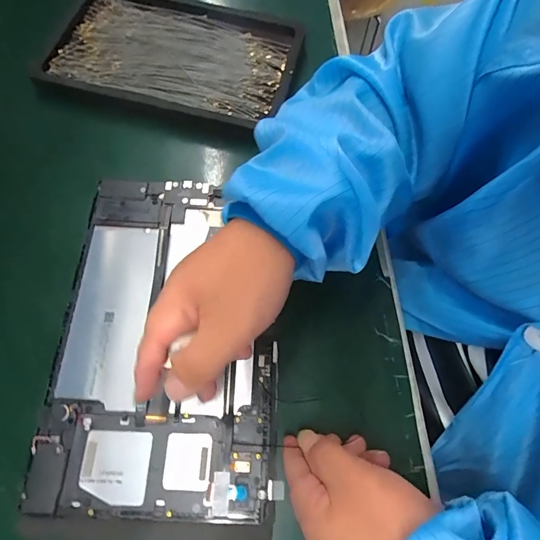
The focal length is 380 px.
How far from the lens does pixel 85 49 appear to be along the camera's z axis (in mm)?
389

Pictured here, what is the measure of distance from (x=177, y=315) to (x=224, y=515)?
132 millimetres

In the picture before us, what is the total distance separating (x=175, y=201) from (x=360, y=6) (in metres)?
0.881

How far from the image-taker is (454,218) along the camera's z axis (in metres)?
0.242

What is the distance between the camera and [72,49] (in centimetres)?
39.1

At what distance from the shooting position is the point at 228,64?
38.1 cm

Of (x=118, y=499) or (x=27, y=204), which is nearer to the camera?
(x=118, y=499)

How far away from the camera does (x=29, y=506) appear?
231 mm

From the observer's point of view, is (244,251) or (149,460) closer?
(244,251)

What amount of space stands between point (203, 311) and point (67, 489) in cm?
15.0

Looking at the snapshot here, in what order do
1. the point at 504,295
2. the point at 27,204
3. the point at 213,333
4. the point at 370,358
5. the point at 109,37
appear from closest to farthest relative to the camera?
the point at 213,333 < the point at 504,295 < the point at 370,358 < the point at 109,37 < the point at 27,204

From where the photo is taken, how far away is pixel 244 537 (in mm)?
231

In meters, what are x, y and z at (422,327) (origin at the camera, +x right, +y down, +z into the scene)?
(0.122, 0.046, 0.307)

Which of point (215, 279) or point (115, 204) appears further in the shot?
point (115, 204)

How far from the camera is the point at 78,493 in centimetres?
23.7

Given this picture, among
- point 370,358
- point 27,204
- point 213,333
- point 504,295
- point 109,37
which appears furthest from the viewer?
point 27,204

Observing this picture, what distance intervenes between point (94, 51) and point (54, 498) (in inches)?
15.51

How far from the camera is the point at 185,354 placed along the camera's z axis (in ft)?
0.651

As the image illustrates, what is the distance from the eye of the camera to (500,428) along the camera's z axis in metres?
0.252

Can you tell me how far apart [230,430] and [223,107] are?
11.40 inches

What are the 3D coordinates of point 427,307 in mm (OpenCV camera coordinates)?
(122, 29, 296)

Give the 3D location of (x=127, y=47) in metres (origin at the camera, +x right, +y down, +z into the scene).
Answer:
(-0.144, -0.224, 0.385)

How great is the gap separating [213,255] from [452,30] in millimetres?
192
